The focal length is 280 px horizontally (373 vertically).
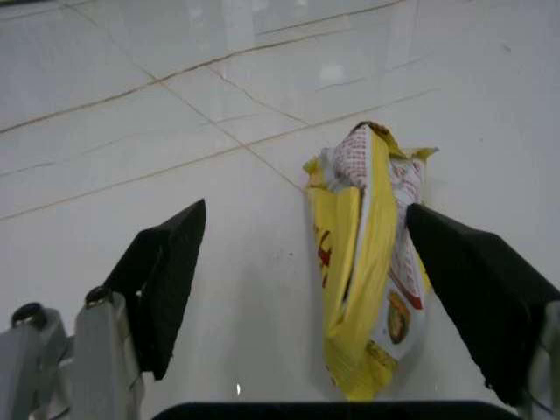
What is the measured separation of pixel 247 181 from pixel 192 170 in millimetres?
40

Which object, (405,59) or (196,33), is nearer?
(405,59)

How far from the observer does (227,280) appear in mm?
139

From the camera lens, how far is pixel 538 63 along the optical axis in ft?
0.726

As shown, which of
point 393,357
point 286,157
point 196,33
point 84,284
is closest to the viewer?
point 393,357

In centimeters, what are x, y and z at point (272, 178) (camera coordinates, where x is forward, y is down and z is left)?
(17.6, -1.6, 0.3)

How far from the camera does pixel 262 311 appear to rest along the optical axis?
12.9cm

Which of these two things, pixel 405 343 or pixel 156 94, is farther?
pixel 156 94

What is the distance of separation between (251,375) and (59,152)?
0.202 meters

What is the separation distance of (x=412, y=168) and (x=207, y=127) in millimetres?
144

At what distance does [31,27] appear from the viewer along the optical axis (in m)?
0.383

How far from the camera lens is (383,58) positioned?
9.80 inches

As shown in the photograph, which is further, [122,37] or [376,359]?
[122,37]

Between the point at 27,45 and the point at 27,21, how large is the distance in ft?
0.272

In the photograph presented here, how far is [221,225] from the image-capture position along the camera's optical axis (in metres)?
0.159

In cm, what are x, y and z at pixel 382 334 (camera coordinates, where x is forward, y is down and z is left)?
(10.7, 3.5, -4.1)

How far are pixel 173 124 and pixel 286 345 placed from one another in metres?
0.161

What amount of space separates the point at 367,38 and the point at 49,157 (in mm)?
285

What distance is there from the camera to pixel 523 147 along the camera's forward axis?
17.2cm

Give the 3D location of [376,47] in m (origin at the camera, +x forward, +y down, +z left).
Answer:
(0.261, -0.115, -0.093)

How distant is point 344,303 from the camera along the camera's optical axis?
0.330 ft

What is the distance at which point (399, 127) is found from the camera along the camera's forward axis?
19.3 cm

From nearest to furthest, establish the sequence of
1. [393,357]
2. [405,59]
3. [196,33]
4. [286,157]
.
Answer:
[393,357] < [286,157] < [405,59] < [196,33]
